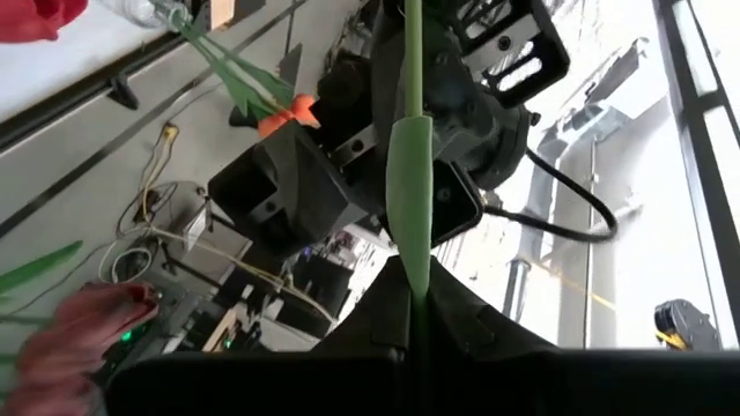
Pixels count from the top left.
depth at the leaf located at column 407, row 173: 0.1m
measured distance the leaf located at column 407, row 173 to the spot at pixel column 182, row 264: 3.5m
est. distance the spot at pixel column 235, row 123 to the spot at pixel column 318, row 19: 1.4m
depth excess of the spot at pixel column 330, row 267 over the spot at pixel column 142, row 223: 0.8m
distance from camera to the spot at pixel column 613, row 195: 3.2m
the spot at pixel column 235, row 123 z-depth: 3.1m
